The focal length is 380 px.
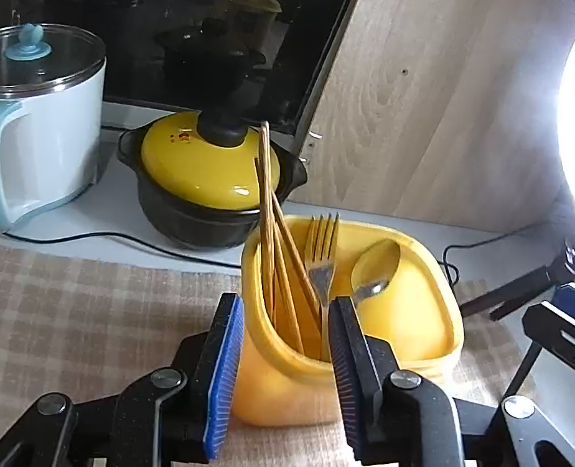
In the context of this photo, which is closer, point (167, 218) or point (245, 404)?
point (245, 404)

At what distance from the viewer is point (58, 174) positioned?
0.32 metres

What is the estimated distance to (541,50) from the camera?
0.41m

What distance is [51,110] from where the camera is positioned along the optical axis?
0.880 feet

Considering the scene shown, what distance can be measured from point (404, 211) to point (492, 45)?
27.4 cm

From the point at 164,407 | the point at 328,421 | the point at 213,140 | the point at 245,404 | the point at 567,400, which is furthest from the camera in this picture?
the point at 567,400

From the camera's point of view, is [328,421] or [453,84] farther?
[453,84]

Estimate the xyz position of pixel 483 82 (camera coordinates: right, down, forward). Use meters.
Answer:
(0.262, -0.197, 0.434)

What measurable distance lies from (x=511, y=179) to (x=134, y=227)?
570 mm

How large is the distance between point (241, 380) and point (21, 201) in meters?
0.26

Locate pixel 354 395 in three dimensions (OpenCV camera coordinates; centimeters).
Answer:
(1.5, 3.6, 7.9)

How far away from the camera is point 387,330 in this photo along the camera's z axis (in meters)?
0.28

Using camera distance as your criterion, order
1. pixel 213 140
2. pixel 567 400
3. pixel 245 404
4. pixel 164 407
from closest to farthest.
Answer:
1. pixel 164 407
2. pixel 245 404
3. pixel 213 140
4. pixel 567 400

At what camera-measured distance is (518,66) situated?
0.42 meters

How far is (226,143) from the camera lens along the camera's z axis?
0.35m

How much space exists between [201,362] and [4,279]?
302 mm

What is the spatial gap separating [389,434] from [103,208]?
1.259 ft

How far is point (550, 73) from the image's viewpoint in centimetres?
44.0

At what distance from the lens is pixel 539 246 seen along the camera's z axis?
68.0 cm

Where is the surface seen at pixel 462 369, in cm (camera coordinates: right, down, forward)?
(20.0, 15.8, 38.9)

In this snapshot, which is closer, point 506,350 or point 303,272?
point 303,272

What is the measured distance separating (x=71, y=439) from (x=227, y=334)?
51 millimetres

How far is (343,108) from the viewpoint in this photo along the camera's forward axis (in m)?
0.42
